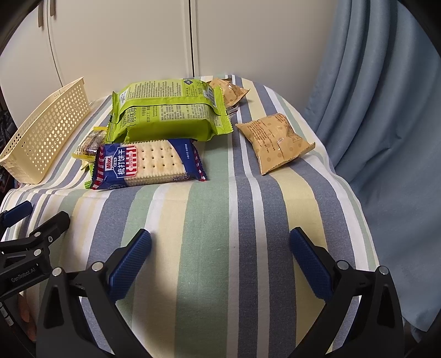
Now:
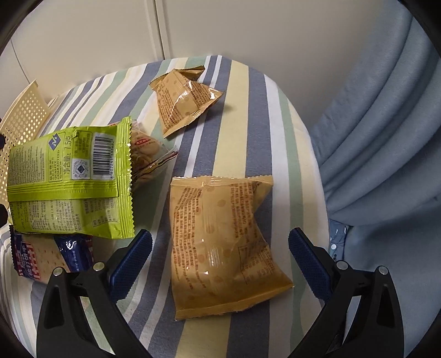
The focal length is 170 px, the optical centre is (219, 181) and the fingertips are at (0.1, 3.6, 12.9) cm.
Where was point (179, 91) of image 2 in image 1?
[224, 88]
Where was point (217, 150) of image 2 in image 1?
[251, 116]
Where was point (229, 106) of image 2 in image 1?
[250, 100]
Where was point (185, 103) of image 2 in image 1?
[229, 94]
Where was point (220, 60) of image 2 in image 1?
[234, 77]
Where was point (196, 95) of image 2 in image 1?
[234, 91]
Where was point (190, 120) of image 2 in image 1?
[233, 103]
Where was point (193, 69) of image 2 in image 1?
[225, 79]
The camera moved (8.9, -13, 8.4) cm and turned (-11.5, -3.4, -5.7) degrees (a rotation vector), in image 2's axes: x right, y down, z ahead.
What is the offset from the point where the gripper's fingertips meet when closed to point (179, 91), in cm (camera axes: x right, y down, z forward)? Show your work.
Same point in image 1: (224, 88)
Lens distortion: too large to triangulate
Depth ≈ 16.2 cm
Right of the camera ≈ -4.4 cm
Down from the camera ≈ -9.8 cm
From the fingertips = (right, down, depth) - fingertips = (-4.4, -9.8, 16.2) - (0.1, 3.6, 12.9) = (-4.5, -13.4, 3.3) cm
If I closed now, would that point be between the fingertips? no
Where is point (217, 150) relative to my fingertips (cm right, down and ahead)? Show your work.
Same point in image 1: (251, 116)
Lens distortion: too large to triangulate
Depth ≈ 16.3 cm
Right of the camera = (x - centre x) × depth / focal length = (217 - 219) × 16.3 / 170 = -0.2 cm
Down from the camera = (y - centre y) × depth / focal length = (150 - 181) × 16.3 / 170 = -3.0 cm
From the fingertips = (right, down, depth) - fingertips = (-0.2, -3.0, 16.3) - (0.1, 3.6, 12.9) = (-0.3, -6.6, 3.4) cm
If I closed now, would that point be between the fingertips? no
